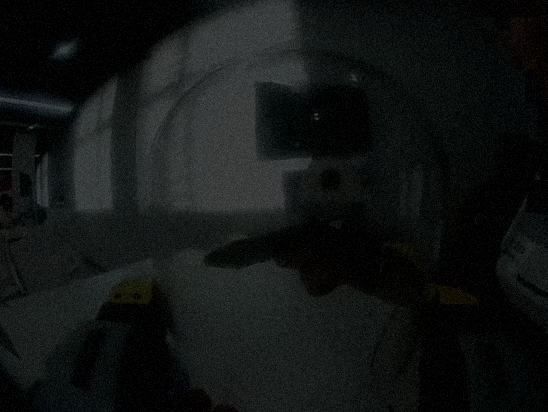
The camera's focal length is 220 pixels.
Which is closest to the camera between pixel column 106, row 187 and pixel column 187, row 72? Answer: Looks like pixel column 187, row 72.
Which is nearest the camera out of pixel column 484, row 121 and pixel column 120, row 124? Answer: Pretty sure it's pixel column 484, row 121.
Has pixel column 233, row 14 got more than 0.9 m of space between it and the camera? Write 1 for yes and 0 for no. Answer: 1
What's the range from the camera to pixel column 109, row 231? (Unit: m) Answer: Pixel column 109, row 231 sits about 2.26 m away.
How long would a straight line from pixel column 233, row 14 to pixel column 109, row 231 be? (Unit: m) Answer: Approximately 2.79 m.
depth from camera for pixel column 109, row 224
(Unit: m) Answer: The depth is 2.24 m.
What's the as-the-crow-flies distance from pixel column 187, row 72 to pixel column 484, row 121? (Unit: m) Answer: Around 2.37 m, point to point.
